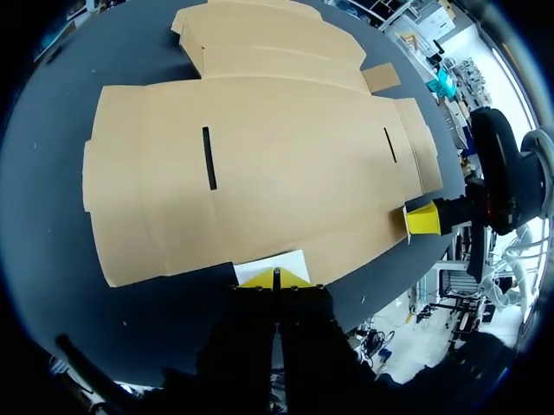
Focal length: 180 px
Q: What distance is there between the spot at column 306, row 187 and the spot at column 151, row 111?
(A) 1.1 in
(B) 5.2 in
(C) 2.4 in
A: B
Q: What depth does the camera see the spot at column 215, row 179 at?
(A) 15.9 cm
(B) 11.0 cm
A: B
